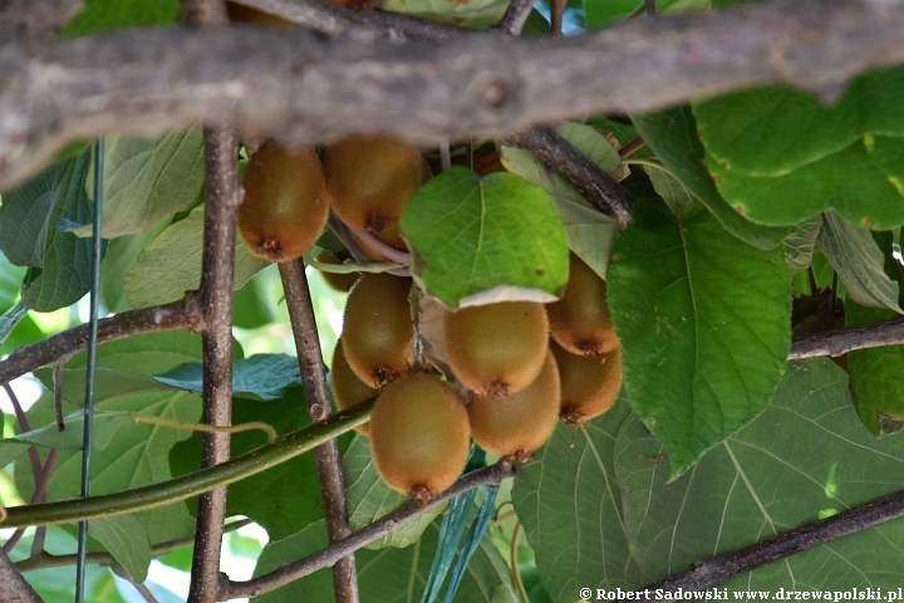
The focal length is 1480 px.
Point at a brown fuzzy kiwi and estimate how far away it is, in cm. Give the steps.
Position in the image: (419, 435)
Edge pixels: (416, 372), (423, 499)
Size in pixels = sqrt((423 - 416)^2 + (499 - 372)^2) = 127 px
True size: about 6.1 cm
Depth = focal length * true size / size in pixels = 1480 * 6.1 / 127 = 71.1 cm
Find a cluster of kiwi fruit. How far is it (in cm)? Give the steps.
Position in the image: (382, 322)
Edge pixels: (254, 156), (548, 435)
Size in pixels = sqrt((548 - 254)^2 + (435 - 156)^2) = 405 px
True size: about 19.6 cm
Depth = focal length * true size / size in pixels = 1480 * 19.6 / 405 = 71.6 cm
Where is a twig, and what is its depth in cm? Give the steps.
Position in the image: (363, 535)
Edge pixels: (222, 596), (509, 465)
Size in pixels = sqrt((509 - 222)^2 + (596 - 465)^2) = 315 px
True size: about 18.8 cm
Depth = focal length * true size / size in pixels = 1480 * 18.8 / 315 = 88.3 cm
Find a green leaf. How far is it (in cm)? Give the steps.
Position in the image: (698, 327)
Edge pixels: (683, 216), (711, 445)
Size in pixels = sqrt((711 - 683)^2 + (445 - 216)^2) = 231 px
True size: about 11.7 cm
Depth = focal length * true size / size in pixels = 1480 * 11.7 / 231 = 75.0 cm
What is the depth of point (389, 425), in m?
0.712
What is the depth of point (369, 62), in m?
0.462
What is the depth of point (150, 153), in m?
0.828
